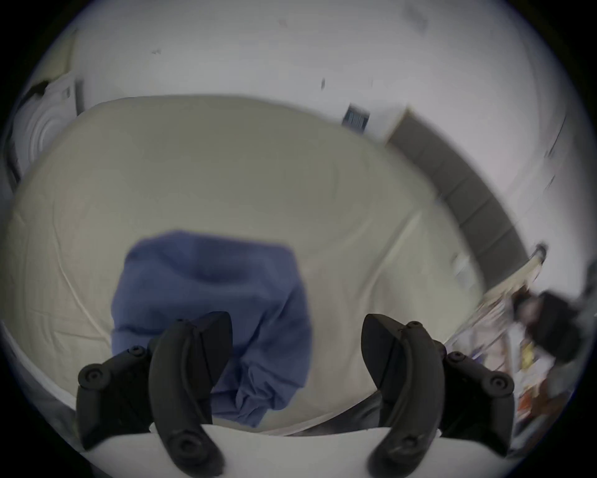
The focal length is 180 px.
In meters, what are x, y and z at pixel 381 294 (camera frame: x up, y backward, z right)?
(-0.098, -0.285, 0.148)

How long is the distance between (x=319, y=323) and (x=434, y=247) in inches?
19.46

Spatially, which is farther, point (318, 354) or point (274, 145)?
point (274, 145)

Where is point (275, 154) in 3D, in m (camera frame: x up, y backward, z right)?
(0.208, -0.396, -0.058)

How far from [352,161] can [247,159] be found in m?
0.364

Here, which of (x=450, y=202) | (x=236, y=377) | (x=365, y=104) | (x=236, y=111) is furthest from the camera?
(x=365, y=104)

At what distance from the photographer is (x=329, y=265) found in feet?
0.900

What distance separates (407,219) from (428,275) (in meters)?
0.185

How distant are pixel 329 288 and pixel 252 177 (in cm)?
24.3

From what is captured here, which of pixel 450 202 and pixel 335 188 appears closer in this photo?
pixel 335 188

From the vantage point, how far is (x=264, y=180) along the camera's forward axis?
326mm

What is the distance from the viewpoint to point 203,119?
40.2cm

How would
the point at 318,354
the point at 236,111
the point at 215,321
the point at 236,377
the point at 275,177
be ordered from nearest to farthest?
the point at 215,321, the point at 236,377, the point at 318,354, the point at 275,177, the point at 236,111

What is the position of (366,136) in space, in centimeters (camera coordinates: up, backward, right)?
(64.7, -92.7, 42.2)

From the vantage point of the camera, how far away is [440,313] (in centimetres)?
32.4

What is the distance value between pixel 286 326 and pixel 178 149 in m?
0.403

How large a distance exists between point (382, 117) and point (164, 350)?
56.81 inches

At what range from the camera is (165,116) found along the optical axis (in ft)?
1.189

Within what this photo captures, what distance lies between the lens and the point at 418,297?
0.320 metres

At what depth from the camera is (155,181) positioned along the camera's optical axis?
0.757ft

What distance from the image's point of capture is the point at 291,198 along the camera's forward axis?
0.327m

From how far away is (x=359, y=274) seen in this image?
0.289m
